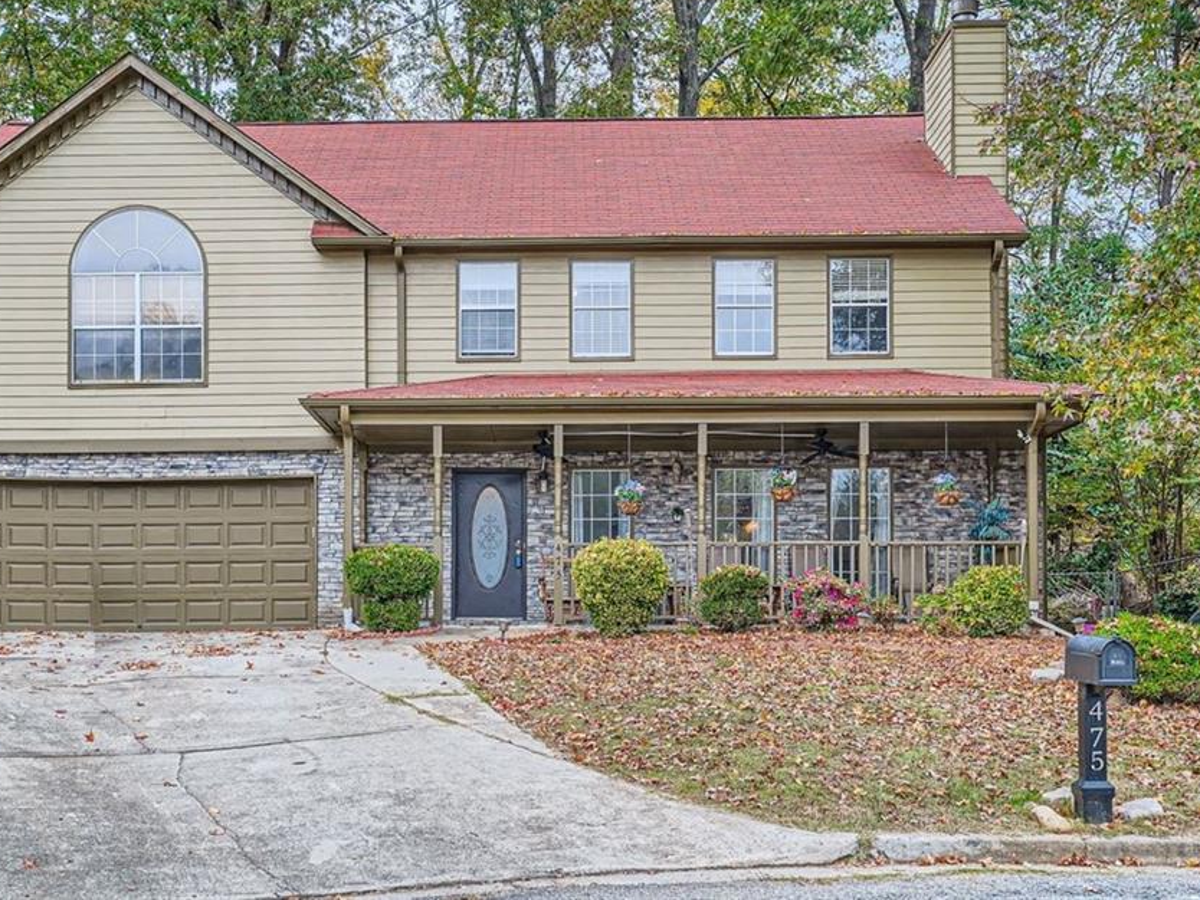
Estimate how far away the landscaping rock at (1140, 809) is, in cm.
810.2
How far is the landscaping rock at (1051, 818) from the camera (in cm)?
794.9
